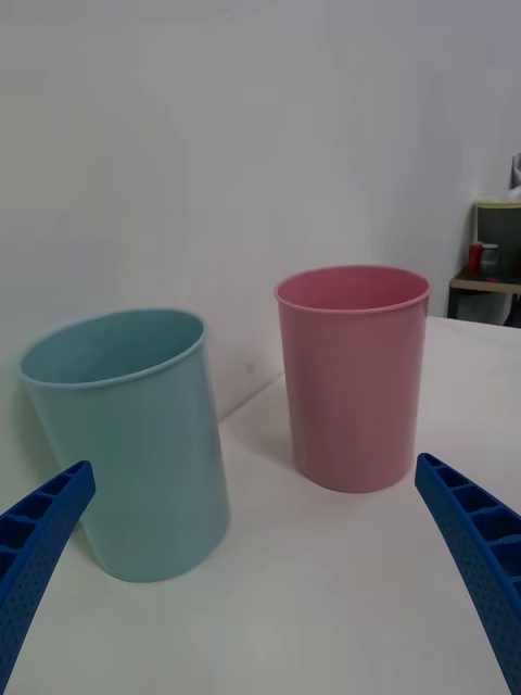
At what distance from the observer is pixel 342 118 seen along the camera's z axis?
0.728m

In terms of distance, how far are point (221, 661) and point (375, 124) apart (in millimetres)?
875

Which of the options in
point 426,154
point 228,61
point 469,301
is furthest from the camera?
point 469,301

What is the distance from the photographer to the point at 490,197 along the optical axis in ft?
5.362

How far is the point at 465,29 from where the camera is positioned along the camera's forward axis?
3.548ft

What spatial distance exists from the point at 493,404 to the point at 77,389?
565mm

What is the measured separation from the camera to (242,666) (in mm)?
336

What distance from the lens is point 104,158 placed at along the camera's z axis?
1.379ft

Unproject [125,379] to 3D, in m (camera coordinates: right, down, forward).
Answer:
(-0.099, 0.022, 0.315)

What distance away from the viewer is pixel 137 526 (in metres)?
0.380

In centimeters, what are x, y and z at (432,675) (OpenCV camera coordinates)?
(12.9, 24.3, 31.4)

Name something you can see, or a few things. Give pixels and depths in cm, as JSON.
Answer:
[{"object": "light blue bin", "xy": [136, 455], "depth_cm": 34.7}, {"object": "pink bin", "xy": [354, 380], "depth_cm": 42.7}]

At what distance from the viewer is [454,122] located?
45.52 inches

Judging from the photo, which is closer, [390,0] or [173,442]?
[173,442]

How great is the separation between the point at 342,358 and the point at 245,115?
1.171ft

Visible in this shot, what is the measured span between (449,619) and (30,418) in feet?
1.372

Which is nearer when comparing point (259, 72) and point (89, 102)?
point (89, 102)

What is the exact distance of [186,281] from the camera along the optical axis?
538 mm
